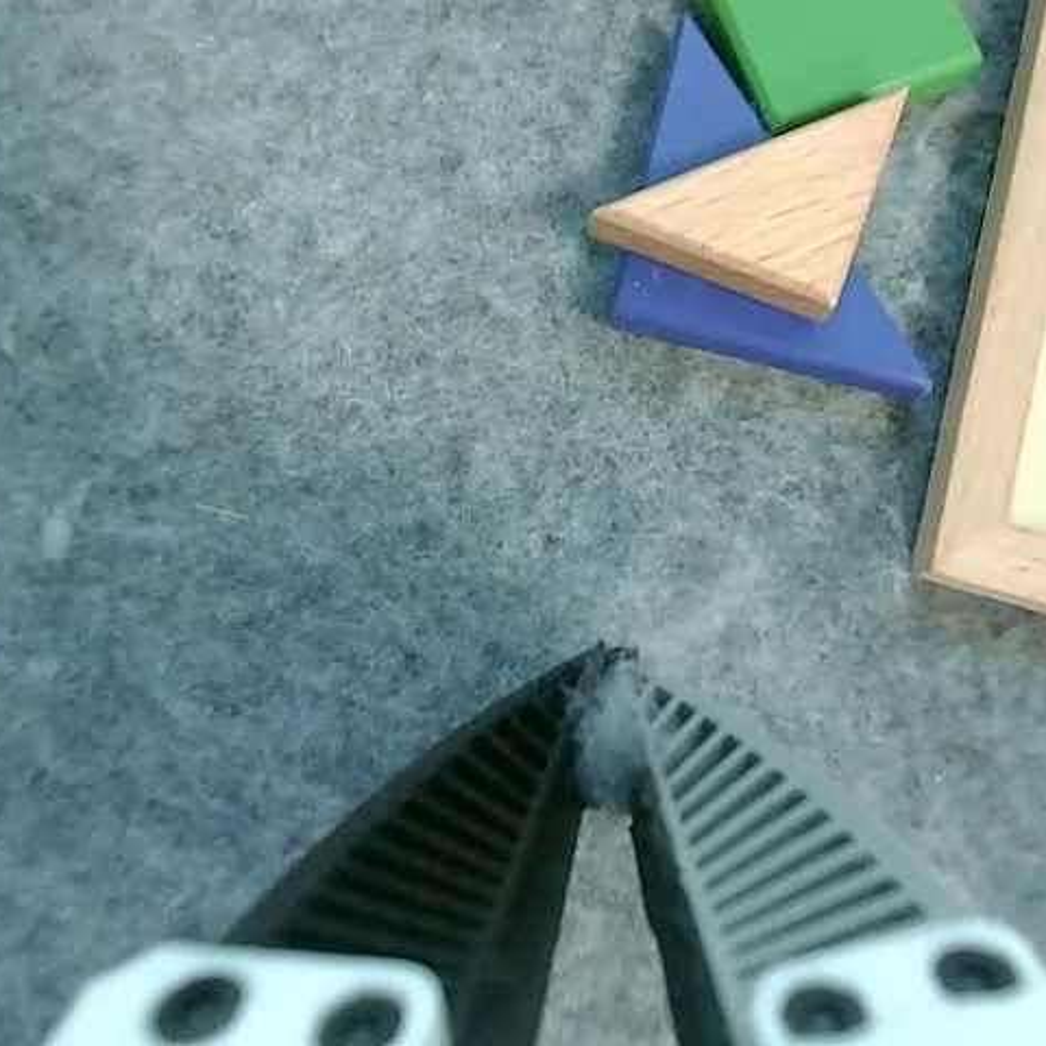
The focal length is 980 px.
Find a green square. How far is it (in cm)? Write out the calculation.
Position in the image: (844, 46)
Edges: (728, 67), (979, 67)
Size in pixels = 979 - 728 = 251 px
Actual size: about 3.8 cm
Distance from the camera = focal length * actual size / size in pixels = 980 * 3.8 / 251 = 14.8 cm
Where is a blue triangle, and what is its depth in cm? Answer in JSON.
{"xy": [789, 332], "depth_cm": 13.8}
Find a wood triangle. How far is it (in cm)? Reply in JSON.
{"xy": [768, 203], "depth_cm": 13.2}
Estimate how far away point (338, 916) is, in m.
0.083
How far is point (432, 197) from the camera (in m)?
0.146
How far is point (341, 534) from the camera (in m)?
0.138
